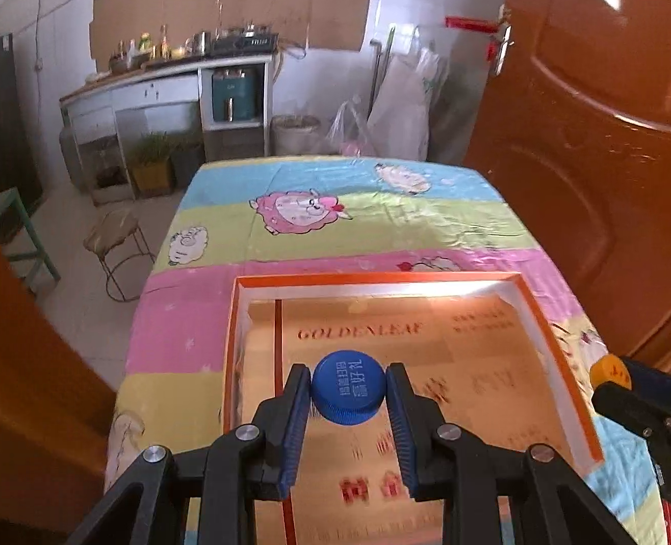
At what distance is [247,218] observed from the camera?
0.395 meters

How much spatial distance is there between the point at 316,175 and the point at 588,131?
23.82 inches

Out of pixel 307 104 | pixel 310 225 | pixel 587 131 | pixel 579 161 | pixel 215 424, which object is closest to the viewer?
pixel 215 424

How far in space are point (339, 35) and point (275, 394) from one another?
1.998 meters

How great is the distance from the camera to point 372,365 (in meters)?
0.117

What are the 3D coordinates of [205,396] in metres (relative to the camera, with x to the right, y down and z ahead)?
(-0.105, 0.097, 0.221)

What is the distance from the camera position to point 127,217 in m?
1.001

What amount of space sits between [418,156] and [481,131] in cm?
48.8

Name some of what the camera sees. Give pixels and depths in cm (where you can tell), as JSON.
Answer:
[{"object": "brown door", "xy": [632, 139]}, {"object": "shallow orange-rimmed cardboard tray", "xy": [536, 310], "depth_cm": 27.9}, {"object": "striped cartoon-sheep cloth", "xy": [352, 220], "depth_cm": 40.3}, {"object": "blue bottle cap", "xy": [349, 386], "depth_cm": 11.1}, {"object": "stool", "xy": [117, 241], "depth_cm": 92.1}]

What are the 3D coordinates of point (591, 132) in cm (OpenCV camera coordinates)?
(55.1, -32.2, 46.1)

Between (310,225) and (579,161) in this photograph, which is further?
(579,161)

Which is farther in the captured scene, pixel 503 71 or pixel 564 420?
pixel 503 71

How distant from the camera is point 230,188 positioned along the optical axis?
44.8 centimetres

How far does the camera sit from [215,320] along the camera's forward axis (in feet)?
0.904

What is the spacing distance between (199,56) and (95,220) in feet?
3.565

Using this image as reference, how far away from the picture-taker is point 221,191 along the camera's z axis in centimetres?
44.1

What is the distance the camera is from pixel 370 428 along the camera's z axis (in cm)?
21.0

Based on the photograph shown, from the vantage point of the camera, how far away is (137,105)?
117.4 centimetres
